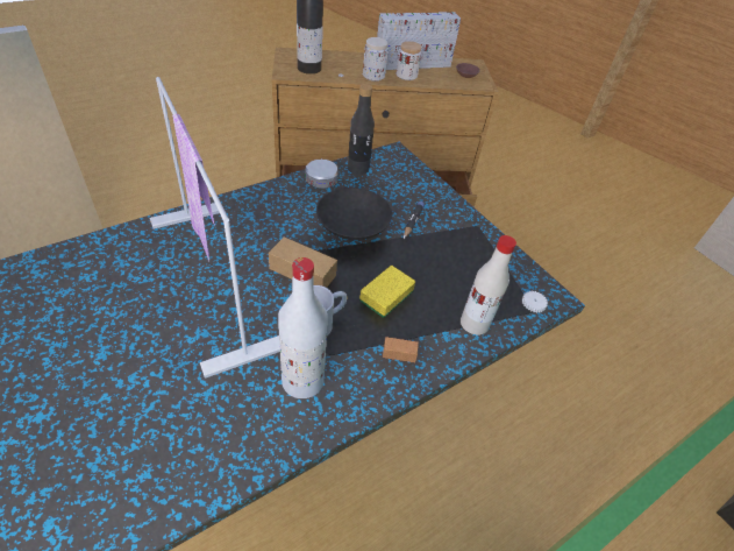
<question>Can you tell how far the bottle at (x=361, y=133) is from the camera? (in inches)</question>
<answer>50.3 inches.</answer>
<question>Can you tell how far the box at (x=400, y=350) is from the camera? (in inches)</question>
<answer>37.9 inches.</answer>
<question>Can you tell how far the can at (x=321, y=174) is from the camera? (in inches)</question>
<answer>51.1 inches.</answer>
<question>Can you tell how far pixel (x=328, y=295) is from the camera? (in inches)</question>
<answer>38.6 inches.</answer>
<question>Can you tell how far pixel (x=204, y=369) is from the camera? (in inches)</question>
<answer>36.0 inches.</answer>
